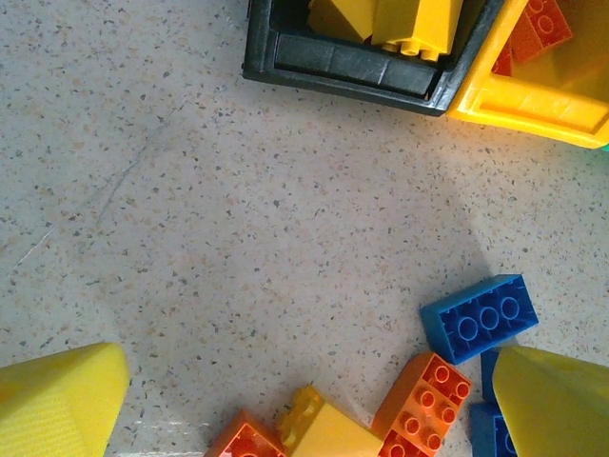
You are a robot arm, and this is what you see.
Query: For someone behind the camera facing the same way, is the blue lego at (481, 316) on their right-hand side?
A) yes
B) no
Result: A)
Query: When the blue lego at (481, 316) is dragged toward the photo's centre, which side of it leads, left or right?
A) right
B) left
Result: B)
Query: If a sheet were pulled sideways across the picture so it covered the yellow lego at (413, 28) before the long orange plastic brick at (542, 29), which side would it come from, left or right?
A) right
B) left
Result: B)
